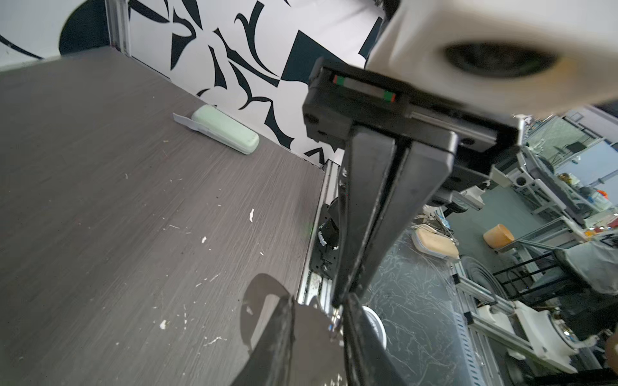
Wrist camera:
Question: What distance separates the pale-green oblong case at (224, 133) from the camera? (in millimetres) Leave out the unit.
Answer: 571

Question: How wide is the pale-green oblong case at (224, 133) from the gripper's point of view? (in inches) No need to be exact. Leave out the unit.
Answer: 3

